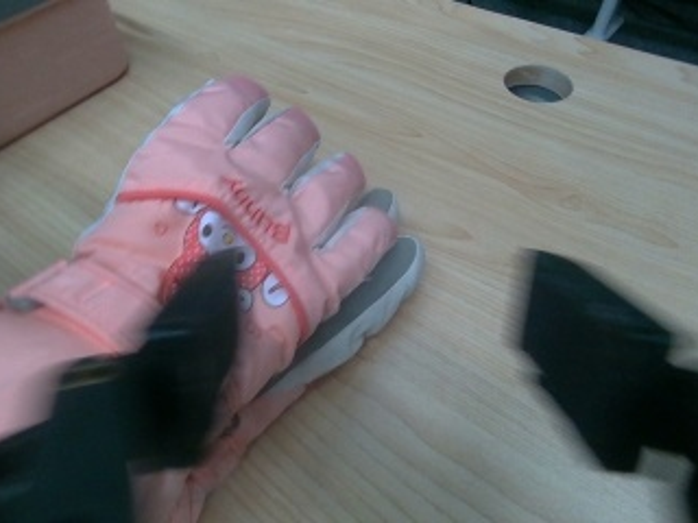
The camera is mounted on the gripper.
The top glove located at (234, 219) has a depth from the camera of 6.9 in.
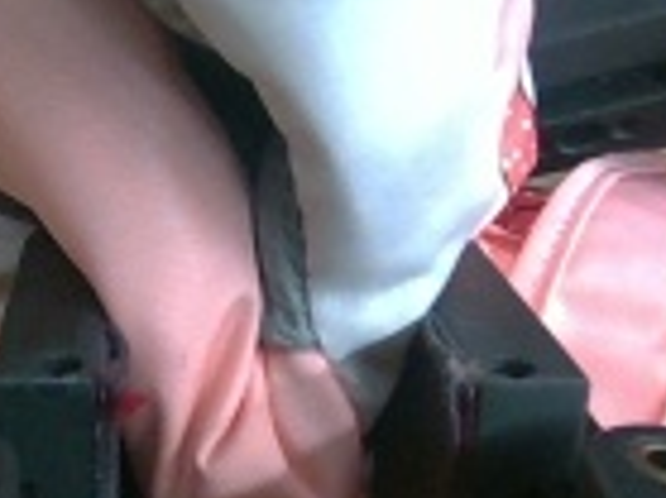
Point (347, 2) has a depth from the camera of 2.6 in.
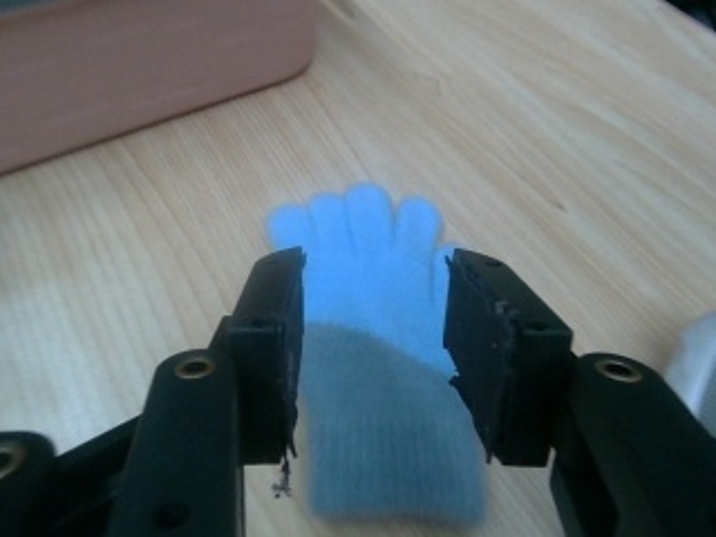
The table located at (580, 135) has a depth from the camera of 10.2 in.
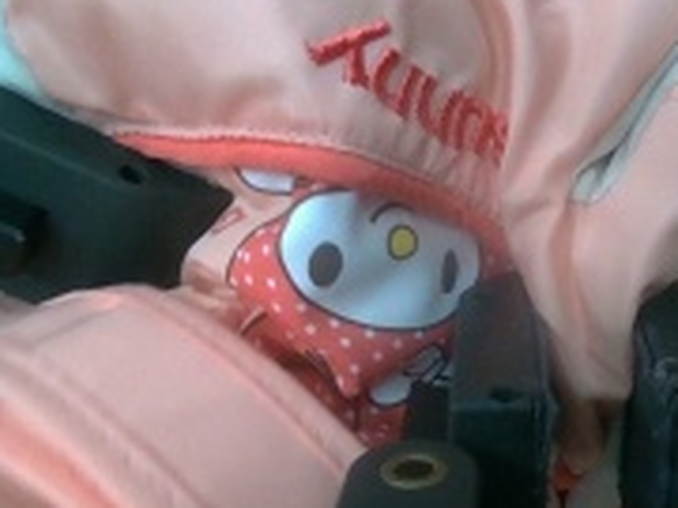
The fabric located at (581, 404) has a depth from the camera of 3.5 in.
